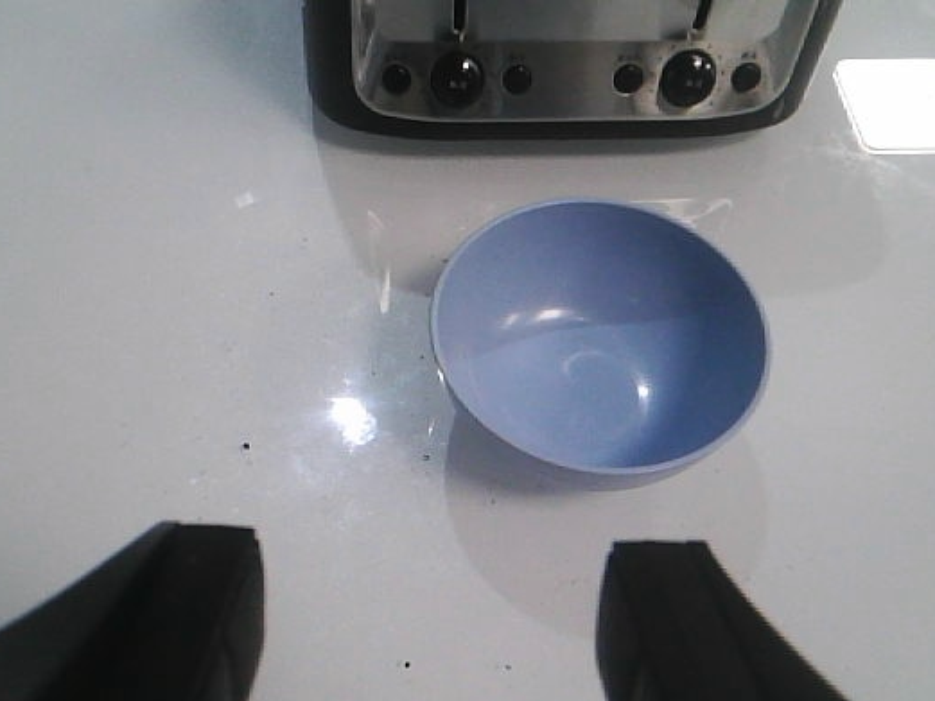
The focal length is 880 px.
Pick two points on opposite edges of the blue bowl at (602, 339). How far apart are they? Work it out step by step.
Actual size ≈ 13.2 cm
Opposite edges: (438, 283), (760, 390)
Size in the image = √((760 - 438)² + (390 - 283)²) = 339 px
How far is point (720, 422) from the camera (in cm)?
34.0
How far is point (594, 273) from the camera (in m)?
0.402
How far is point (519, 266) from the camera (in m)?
0.395
